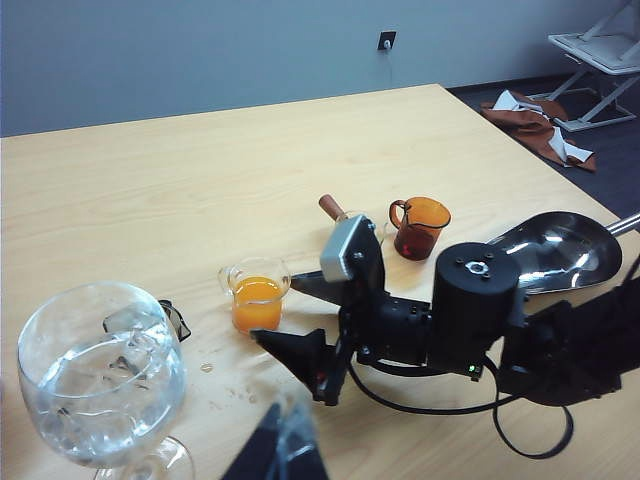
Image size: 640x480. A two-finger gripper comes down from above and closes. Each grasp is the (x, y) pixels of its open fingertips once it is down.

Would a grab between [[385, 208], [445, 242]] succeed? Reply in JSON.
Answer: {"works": true}

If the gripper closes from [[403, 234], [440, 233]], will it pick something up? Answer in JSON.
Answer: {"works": false, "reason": "too_narrow"}

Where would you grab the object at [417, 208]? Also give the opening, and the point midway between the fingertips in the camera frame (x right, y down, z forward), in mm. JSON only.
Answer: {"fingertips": [[381, 217], [448, 243]], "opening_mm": 90, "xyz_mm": [109, -14, 575]}

